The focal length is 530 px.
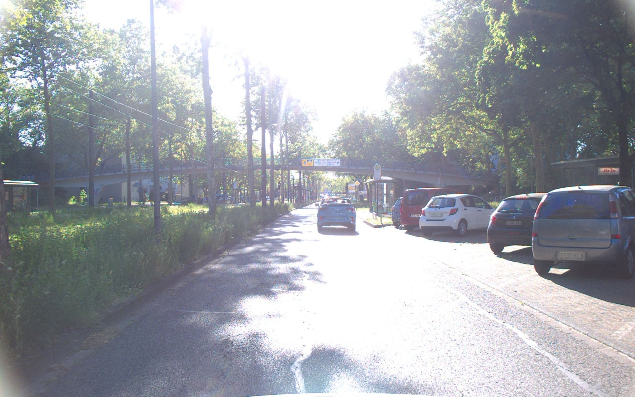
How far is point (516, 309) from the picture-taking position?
7.55 meters

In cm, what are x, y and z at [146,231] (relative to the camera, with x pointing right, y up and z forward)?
(-390, -77, 1178)

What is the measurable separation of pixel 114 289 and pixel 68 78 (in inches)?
1086

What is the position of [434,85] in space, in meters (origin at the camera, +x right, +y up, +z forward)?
(7.53, 7.02, 35.94)

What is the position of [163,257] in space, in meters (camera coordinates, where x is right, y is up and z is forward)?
(-2.73, -1.03, 9.16)

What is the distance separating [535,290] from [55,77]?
30.0m

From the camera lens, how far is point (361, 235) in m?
21.7

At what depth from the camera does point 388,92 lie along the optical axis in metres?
41.3

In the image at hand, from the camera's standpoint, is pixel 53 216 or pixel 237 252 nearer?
pixel 237 252

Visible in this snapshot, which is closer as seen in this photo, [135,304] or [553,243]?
[135,304]

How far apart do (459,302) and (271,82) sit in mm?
37169

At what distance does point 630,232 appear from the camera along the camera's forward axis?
9.32m

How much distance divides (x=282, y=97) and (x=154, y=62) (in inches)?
1772

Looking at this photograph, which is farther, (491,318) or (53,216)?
(53,216)

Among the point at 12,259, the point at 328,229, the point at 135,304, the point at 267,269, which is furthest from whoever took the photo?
the point at 328,229

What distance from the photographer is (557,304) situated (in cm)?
770

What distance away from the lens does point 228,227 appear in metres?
15.8

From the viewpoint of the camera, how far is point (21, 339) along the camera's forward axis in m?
4.81

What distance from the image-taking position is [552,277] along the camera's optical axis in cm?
1002

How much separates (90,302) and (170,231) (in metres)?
5.90

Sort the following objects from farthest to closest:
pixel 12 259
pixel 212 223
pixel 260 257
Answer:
pixel 212 223 > pixel 260 257 > pixel 12 259

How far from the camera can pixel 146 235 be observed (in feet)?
36.1

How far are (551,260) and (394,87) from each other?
107 ft
